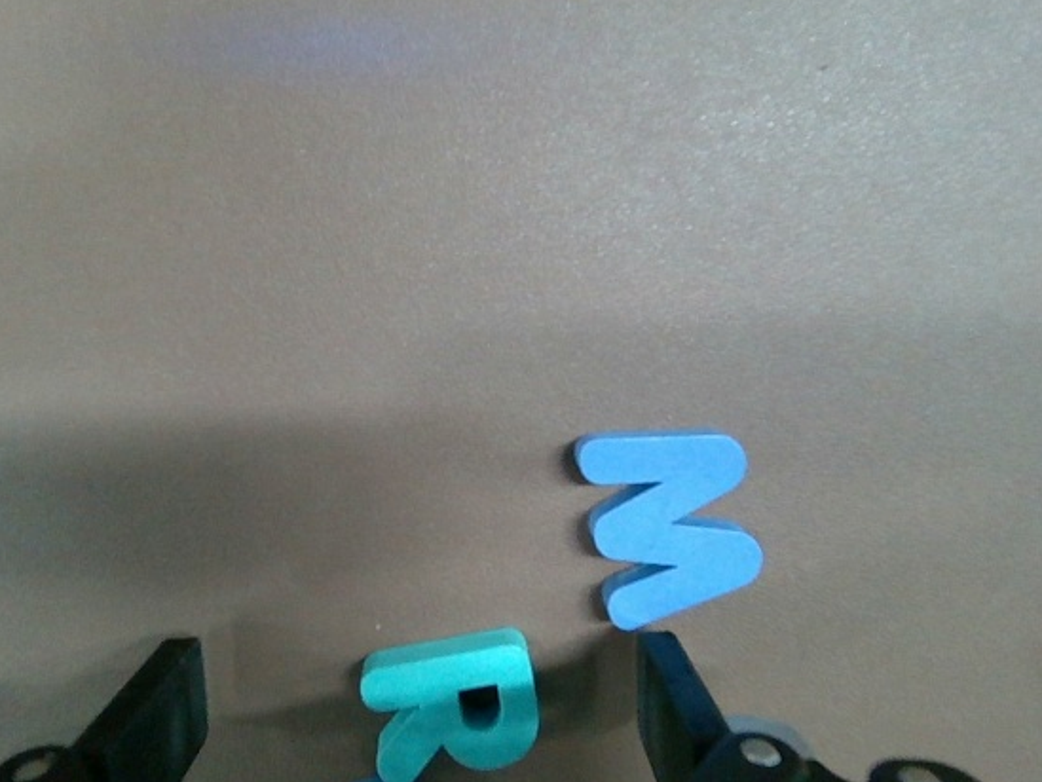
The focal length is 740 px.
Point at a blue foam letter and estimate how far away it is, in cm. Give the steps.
Position in the image: (439, 678)
Opposite edges: (392, 717), (534, 691)
Size in pixels = √((534 − 392)² + (717 − 691)²) = 144 px
Actual size ≈ 3.0 cm
Depth = focal length × actual size ÷ size in pixels = 740 × 3.0 ÷ 144 = 15.4 cm
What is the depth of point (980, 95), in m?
0.141
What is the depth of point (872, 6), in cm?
14.0
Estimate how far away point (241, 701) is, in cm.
15.2
